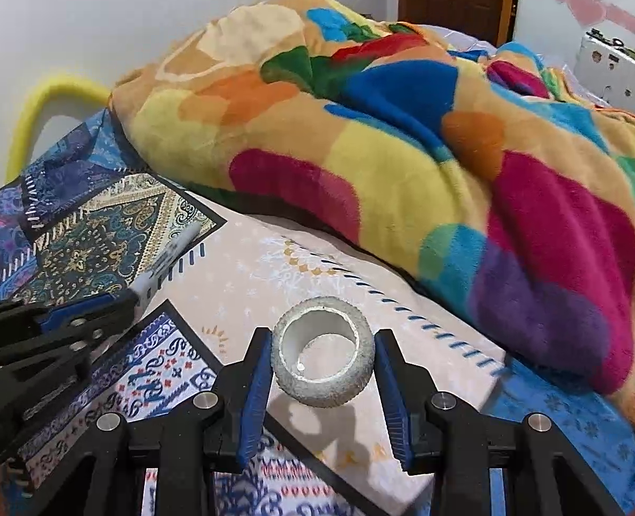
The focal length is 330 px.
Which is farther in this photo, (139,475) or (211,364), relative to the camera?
(211,364)

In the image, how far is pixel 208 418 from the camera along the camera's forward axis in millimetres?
70

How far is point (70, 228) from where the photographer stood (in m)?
0.277

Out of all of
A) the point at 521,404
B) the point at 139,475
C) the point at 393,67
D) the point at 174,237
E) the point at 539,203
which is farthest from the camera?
the point at 393,67

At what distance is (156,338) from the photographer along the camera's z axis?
0.615 feet

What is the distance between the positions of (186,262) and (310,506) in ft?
0.593

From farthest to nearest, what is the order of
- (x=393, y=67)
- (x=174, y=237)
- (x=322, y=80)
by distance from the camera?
(x=322, y=80)
(x=393, y=67)
(x=174, y=237)

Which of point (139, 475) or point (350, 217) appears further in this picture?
point (350, 217)

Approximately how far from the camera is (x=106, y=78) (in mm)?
852

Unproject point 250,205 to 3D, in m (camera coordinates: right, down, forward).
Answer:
(-0.064, -0.050, 0.306)

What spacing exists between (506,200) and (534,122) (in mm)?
81

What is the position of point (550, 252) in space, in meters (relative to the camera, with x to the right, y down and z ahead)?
(0.161, -0.004, 0.184)

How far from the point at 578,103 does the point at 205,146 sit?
0.754m

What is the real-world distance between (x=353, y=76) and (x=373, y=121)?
4.35 inches

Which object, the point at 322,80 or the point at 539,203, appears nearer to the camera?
the point at 539,203

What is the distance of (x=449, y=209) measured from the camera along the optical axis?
8.93 inches

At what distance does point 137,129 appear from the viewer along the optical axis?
1.246 feet

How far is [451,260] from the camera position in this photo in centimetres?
22.1

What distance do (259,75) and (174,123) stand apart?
0.395ft

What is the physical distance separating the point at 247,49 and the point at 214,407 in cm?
48.2

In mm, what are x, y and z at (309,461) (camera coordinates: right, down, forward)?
(-4, 100, 139)

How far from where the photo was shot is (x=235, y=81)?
0.348m

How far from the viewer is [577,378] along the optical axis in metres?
0.168
